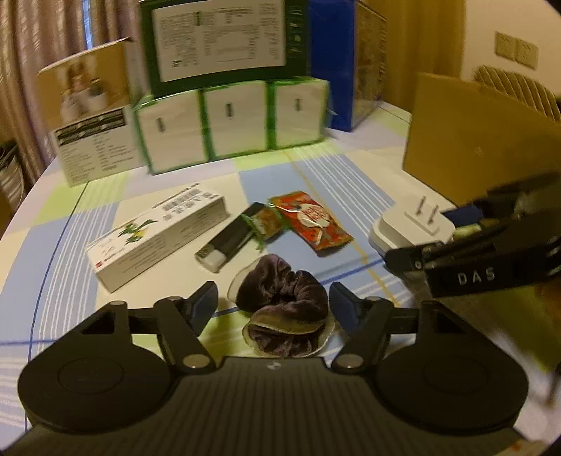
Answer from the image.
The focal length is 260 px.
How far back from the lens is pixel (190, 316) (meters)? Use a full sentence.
Pixel (190, 316) appears at a camera distance of 0.100 m.

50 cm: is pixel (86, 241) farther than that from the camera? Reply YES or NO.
NO

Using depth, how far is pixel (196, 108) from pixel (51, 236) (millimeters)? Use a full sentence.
Pixel (196, 108) and pixel (51, 236) are 232 mm apart.

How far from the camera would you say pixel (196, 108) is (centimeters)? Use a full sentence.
The camera sees pixel (196, 108) at a depth of 28.0 cm.

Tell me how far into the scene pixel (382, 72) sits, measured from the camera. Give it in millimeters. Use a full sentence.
The distance from the camera to pixel (382, 72) is 496 mm.

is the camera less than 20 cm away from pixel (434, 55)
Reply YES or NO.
NO

